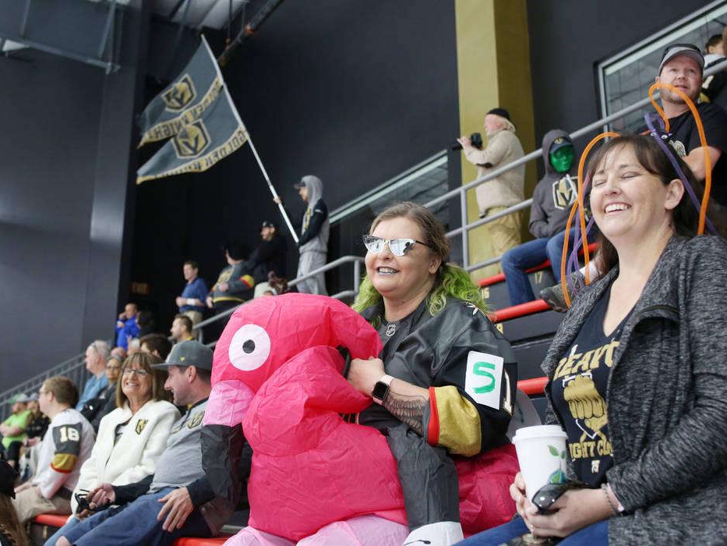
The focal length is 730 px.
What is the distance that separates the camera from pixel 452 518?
145 centimetres

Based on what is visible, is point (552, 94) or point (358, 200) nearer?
point (552, 94)

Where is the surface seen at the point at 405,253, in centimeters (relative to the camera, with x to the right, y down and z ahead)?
(11, -5, 193)

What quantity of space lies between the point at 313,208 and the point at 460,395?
4.80 meters

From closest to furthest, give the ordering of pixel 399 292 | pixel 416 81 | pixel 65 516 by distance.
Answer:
pixel 399 292, pixel 65 516, pixel 416 81

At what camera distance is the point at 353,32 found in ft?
28.3

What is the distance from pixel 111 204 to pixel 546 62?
20.7 feet

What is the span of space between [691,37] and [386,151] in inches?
137

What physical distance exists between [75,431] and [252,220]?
22.2 feet

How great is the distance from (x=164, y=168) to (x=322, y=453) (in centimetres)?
661

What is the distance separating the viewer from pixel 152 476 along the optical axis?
9.25ft

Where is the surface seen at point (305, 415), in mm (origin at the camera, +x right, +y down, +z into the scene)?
(-116, 282, 1453)

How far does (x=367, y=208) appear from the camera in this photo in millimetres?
8305

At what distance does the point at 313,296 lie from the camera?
1.68 meters

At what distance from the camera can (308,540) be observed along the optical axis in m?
1.47

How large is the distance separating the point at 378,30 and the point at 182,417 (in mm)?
6261

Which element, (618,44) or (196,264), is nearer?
(618,44)

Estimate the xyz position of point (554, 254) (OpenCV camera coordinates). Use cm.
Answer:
(89, -9, 342)

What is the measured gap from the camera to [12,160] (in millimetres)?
11190

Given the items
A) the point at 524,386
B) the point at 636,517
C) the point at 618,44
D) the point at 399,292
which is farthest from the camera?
the point at 618,44

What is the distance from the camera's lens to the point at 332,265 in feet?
17.1

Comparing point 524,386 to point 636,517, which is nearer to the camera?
point 636,517

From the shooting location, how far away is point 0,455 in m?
5.16
